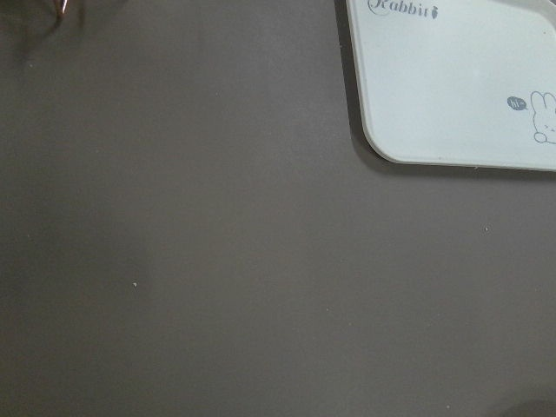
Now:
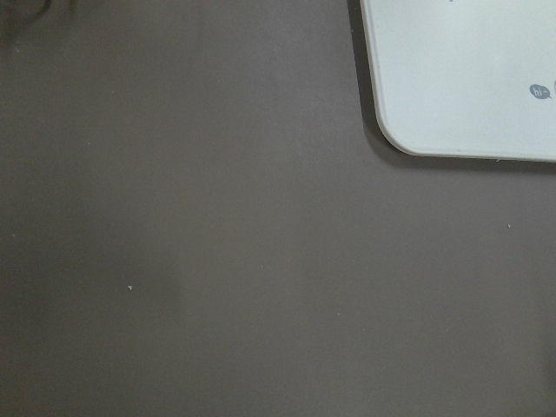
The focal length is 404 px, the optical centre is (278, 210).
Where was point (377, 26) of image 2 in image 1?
[364, 42]
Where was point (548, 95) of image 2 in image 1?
[524, 107]
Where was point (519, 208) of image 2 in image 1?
[497, 212]
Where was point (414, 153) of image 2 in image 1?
[398, 161]
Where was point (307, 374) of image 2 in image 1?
[297, 365]
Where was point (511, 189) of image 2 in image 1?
[489, 195]
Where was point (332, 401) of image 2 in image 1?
[321, 390]
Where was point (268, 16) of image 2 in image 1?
[263, 33]
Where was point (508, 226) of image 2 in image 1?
[486, 229]
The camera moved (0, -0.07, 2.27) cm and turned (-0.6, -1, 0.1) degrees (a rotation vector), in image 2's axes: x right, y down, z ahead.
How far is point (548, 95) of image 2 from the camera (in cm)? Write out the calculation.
Same point in image 1: (524, 107)
Lens distortion: small
With the camera's turn undone = (524, 107) rotated by (0.6, 1, -0.1) degrees = (534, 101)
Shift in x = 534 - 548 = -14 px
Pixels from centre = 534 - 278 = 256 px
Depth = (focal length · move right - pixels from centre · move ahead) / shift = (404 · 0 - 256 · 2.27) / (-14) = (0 - 581.12) / (-14) = -581.12 / (-14) = 41.5 cm
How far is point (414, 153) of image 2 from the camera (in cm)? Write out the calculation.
Same point in image 1: (398, 161)
Lens distortion: small
With the camera's turn undone = (398, 161) rotated by (0.6, 1, -0.1) degrees = (406, 156)
Shift in x = 406 - 414 = -8 px, too small to triangulate
Depth by eye ≈ 32.7 cm
